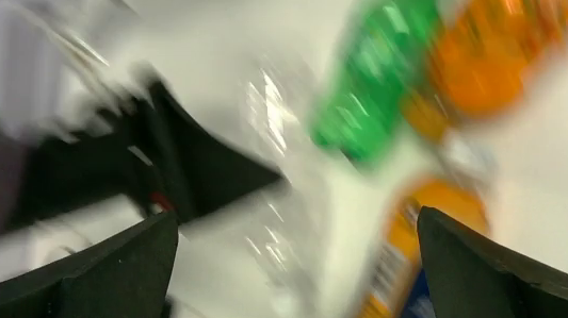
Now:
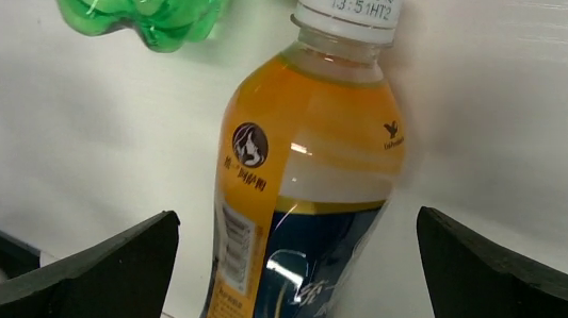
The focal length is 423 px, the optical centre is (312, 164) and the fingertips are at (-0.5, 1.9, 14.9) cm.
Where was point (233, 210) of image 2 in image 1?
[391, 245]
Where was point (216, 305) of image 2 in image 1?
[361, 313]
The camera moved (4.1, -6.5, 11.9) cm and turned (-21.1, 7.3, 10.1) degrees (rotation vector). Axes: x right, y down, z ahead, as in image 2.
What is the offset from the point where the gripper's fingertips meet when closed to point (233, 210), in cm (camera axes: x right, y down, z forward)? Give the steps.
Same point in image 1: (391, 245)
Lens distortion: small
Without the rotation = (391, 245) rotated by (21.1, -7.3, -10.1) degrees = (335, 78)
Parallax in y = 78 - 210 = -132 px
Pixels from centre = 78 - 164 = -86 px
Depth = (focal length * move down - pixels from centre * move ahead) / parallax = (423 * (-6.5) - (-86) * 11.9) / (-132) = (-2749.5 - (-1023.4)) / (-132) = -1726.1 / (-132) = 13.1 cm
Right of the camera = (x - centre x) * depth / focal length = (233 - 312) * 13.1 / 423 = -2.4 cm
Down from the camera = (y - centre y) * depth / focal length = (210 - 164) * 13.1 / 423 = 1.4 cm
From the fingertips = (right, down, depth) - fingertips = (-2.4, 1.4, 13.1) - (-0.5, 1.9, 14.9) = (-1.9, -0.5, -1.8) cm
Between the fingers? maybe
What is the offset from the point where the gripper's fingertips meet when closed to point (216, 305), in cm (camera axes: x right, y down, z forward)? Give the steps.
Same point in image 1: (361, 313)
Lens distortion: small
Without the rotation = (361, 313) rotated by (21.1, -7.3, -10.1) degrees = (316, 146)
Parallax in y = 146 - 305 = -159 px
Pixels from centre = 146 - 164 = -18 px
Depth = (focal length * move down - pixels from centre * move ahead) / parallax = (423 * (-6.5) - (-18) * 11.9) / (-159) = (-2749.5 - (-214.2)) / (-159) = -2535.3 / (-159) = 15.9 cm
Right of the camera = (x - centre x) * depth / focal length = (216 - 312) * 15.9 / 423 = -3.6 cm
Down from the camera = (y - centre y) * depth / focal length = (305 - 164) * 15.9 / 423 = 5.3 cm
From the fingertips = (right, down, depth) - fingertips = (-3.6, 5.3, 15.9) - (-0.5, 1.9, 14.9) = (-3.1, 3.4, 1.0) cm
Between the fingers? no
